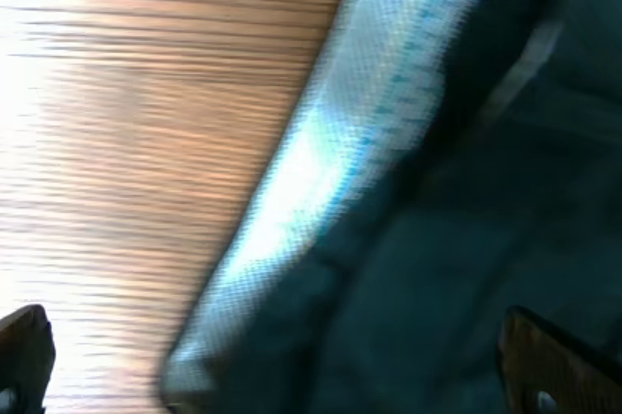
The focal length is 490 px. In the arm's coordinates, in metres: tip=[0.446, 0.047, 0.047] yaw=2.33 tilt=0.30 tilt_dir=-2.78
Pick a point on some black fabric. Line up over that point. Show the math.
Black fabric: at (583, 218)
Going straight down, the gripper lands at: (253, 232)
Gap right in the picture ≈ 0.113 m
Gap up in the picture ≈ 0.002 m
Picture right, in the arm's axes = (cos(yaw), sin(yaw)) = (cos(2.33), sin(2.33)) = (-0.688, 0.725)
Picture up, in the arm's axes = (-sin(yaw), cos(yaw)) = (-0.725, -0.688)
Move = gap right × picture right + gap up × picture up = 0.113 × (-0.688, 0.725) + 0.002 × (-0.725, -0.688) = (-0.079, 0.081) m
Target = tip + move = (0.446, 0.047) + (-0.079, 0.081) = (0.367, 0.128) m
Distance to move = √((-0.079)² + 0.081²) = 0.113 m
Lined up before moving (within 0.02 m)? 0.113 ≥ 0.02, so no
